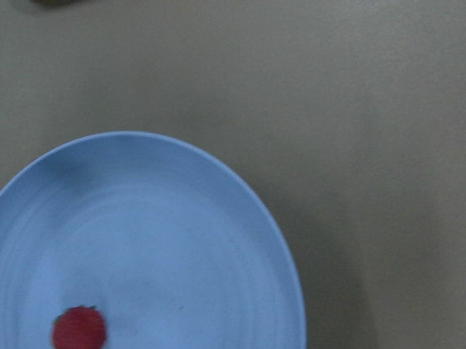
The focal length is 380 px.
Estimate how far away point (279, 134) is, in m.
0.23
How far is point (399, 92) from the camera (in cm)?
21.8
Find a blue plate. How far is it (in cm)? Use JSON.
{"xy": [132, 224], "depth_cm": 24.6}
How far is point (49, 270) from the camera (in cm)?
25.8
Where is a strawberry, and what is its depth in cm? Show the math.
Pixel: (79, 329)
Opposite edges: (52, 333), (105, 333)
Size in pixels = 105 - 52 = 53 px
Actual size ≈ 3.3 cm
Depth = focal length * actual size / size in pixels = 380 * 3.3 / 53 = 23.7 cm
